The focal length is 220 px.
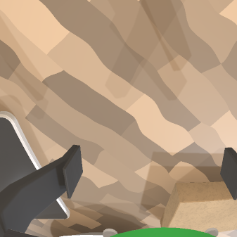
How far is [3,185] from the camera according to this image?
8.29 inches

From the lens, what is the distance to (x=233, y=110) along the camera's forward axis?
0.163 m

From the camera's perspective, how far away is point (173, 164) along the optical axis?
197mm

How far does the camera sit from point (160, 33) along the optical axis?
13.1 cm

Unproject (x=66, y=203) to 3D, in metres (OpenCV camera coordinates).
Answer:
(-0.061, 0.097, 0.235)

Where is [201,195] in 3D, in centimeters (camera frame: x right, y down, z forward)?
(7.9, 7.8, 19.7)

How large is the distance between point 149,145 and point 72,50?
0.324 feet

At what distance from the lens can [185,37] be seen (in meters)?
0.132

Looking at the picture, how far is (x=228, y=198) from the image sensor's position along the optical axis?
0.193m

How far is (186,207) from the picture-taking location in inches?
7.70

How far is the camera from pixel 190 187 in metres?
0.206

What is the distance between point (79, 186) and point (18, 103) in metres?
0.103

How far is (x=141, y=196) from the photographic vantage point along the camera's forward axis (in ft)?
0.736

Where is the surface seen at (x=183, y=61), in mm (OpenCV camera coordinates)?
(44, -39, 141)
